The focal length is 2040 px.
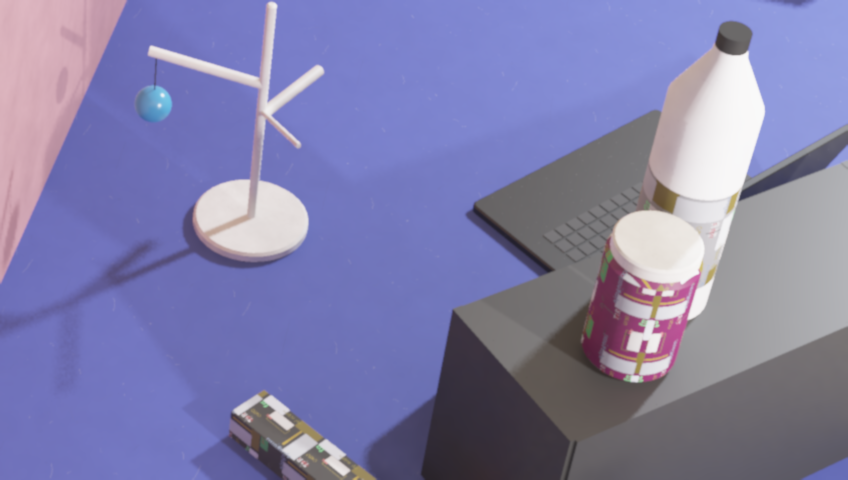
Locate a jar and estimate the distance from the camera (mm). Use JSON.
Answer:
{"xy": [643, 296], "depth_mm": 1791}

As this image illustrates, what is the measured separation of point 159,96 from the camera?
2192mm

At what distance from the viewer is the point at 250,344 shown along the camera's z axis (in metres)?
2.172

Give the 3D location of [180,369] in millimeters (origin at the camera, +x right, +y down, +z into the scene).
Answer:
(-255, 136, 2132)

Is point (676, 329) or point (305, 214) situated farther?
point (305, 214)

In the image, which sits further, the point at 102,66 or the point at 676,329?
the point at 102,66

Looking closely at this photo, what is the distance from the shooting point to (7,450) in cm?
202.0

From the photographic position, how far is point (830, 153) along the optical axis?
91.11 inches

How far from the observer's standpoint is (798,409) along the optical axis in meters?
2.019

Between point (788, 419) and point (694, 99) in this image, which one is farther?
point (788, 419)

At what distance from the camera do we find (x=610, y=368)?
1858 millimetres

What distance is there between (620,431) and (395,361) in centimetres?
40.4

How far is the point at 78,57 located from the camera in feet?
7.774

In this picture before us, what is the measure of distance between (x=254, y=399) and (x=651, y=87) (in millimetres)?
797

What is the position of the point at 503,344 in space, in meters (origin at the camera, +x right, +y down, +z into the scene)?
(0.074, 0.097, 1.884)

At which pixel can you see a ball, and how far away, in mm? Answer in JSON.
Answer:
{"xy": [152, 104], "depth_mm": 2188}

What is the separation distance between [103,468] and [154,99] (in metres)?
0.415

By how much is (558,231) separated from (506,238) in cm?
6.1

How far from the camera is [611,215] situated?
238.8cm
